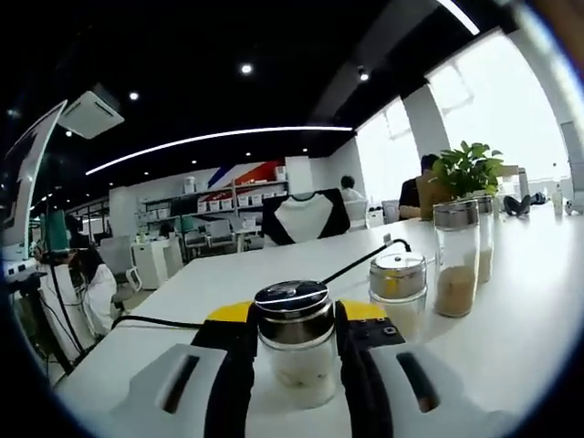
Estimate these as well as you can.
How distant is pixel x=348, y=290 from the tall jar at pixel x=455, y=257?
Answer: 0.182 m
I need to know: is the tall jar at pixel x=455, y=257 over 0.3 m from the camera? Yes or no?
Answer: No
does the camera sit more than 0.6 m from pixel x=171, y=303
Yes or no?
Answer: No
